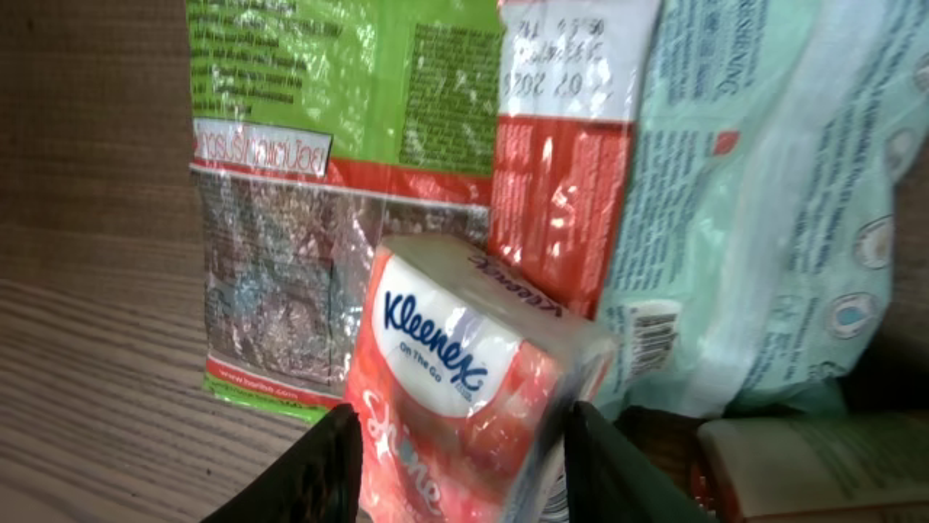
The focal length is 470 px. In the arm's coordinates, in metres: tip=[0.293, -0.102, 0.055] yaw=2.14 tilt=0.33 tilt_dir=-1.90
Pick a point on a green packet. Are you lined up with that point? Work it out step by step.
Green packet: pixel (343, 86)
Spot straight below the gripper: (460, 429)
Gap right in the image ≈ -0.042 m
Gap up in the image ≈ 0.073 m
Image right, in the arm's axes = (cos(yaw), sin(yaw)) = (cos(2.14), sin(2.14)) = (-0.539, 0.842)
Image up, in the arm's axes = (-sin(yaw), cos(yaw)) = (-0.842, -0.539)
Move = gap right * image right + gap up * image up = -0.042 * (-0.539, 0.842) + 0.073 * (-0.842, -0.539) = (-0.039, -0.075) m
Goal = tip + move = (0.293, -0.102) + (-0.039, -0.075) = (0.254, -0.177) m
Length of the move = sqrt((-0.039)^2 + (-0.075)^2) = 0.085 m
Lined up (within 0.02 m)? 0.085 >= 0.02, so no
